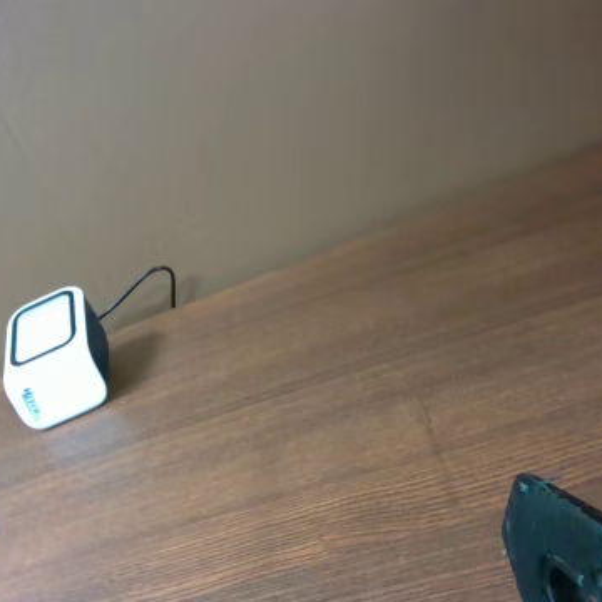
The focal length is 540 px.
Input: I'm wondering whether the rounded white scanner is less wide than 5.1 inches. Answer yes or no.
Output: yes
